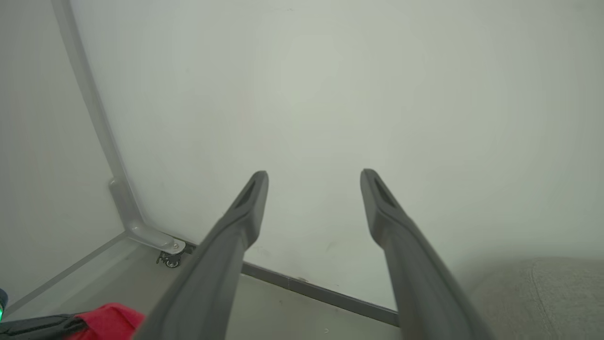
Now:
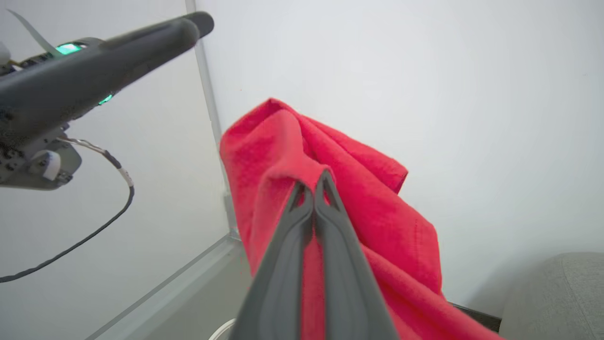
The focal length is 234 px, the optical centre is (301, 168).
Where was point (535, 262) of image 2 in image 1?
[472, 246]
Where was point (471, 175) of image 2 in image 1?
[403, 136]
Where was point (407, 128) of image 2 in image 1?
[323, 66]
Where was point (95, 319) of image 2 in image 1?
out of view
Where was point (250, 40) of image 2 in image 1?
out of view
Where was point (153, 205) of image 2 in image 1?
out of view
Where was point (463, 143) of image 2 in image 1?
[395, 88]
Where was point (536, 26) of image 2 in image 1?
out of view
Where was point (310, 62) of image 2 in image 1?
out of view
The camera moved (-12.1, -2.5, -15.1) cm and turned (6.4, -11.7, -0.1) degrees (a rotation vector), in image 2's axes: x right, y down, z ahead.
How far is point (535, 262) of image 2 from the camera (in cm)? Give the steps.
Same point in image 1: (472, 246)
Lens distortion: too large to triangulate
Depth by eye ≈ 43.9 cm
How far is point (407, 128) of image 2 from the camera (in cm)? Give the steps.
Same point in image 1: (323, 66)
Lens distortion: small
With the camera's turn undone = (323, 66) rotated by (-6.4, 11.7, 0.1) degrees = (371, 93)
Parallax in x = 371 - 407 = -36 px
Pixels from centre = 371 - 301 = 70 px
Depth = (focal length * move right - pixels from centre * move ahead) / parallax = (234 * (-12.1) - 70 * (-15.1)) / (-36) = (-2831.4 - (-1057)) / (-36) = -1774.4 / (-36) = 49.3 cm
